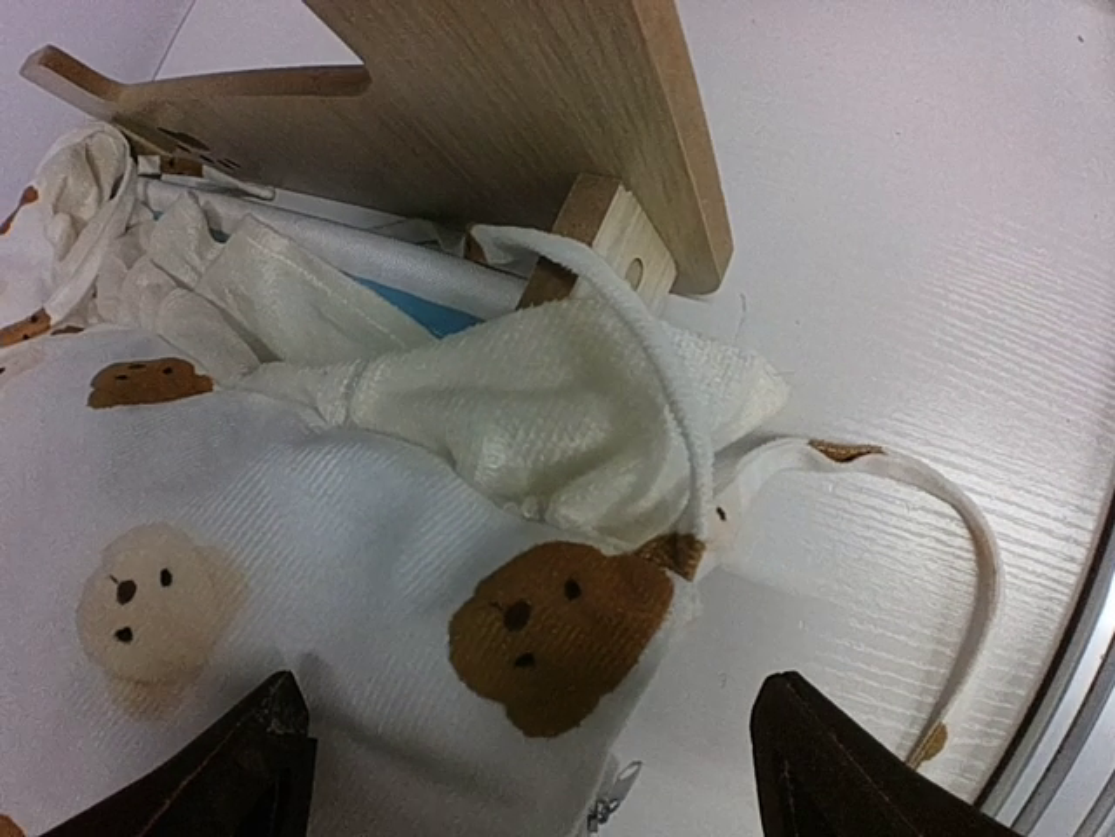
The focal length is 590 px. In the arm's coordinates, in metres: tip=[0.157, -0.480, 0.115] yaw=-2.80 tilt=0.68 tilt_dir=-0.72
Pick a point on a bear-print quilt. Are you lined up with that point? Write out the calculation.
Bear-print quilt: pixel (262, 523)
Going straight down, the gripper lands at: (539, 716)
Gap right in the picture: about -0.048 m
Gap up in the picture: about 0.032 m
Picture right, in the arm's axes = (cos(yaw), sin(yaw)) = (cos(-2.80), sin(-2.80)) = (-0.942, -0.335)
Picture up, in the arm's axes = (-sin(yaw), cos(yaw)) = (0.335, -0.942)
Move = gap right * picture right + gap up * picture up = -0.048 * (-0.942, -0.335) + 0.032 * (0.335, -0.942) = (0.056, -0.014) m
Target = tip + move = (0.157, -0.480) + (0.056, -0.014) = (0.213, -0.494) m
Length of the move = sqrt(0.056^2 + (-0.014)^2) = 0.058 m
Lined up (within 0.02 m)? 0.058 >= 0.02, so no
